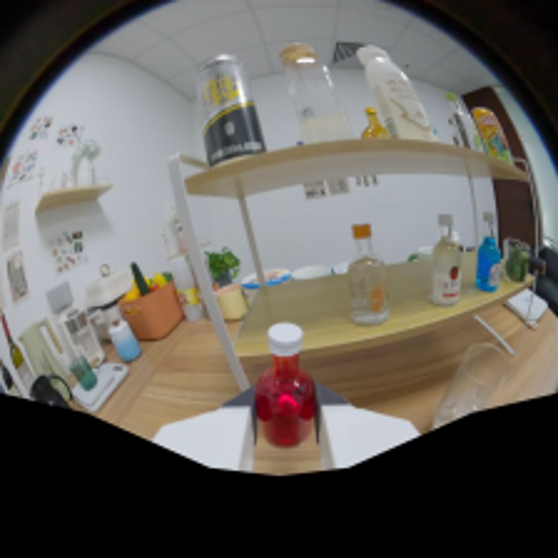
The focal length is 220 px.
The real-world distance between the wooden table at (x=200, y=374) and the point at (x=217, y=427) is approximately 40cm.
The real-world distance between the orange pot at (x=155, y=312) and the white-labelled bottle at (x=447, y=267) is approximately 68cm.
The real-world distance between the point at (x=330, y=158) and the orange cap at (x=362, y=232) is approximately 7cm.
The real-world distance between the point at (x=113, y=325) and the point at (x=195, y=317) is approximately 29cm.
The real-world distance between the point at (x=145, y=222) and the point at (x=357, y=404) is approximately 131cm.
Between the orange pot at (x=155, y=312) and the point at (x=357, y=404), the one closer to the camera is the point at (x=357, y=404).
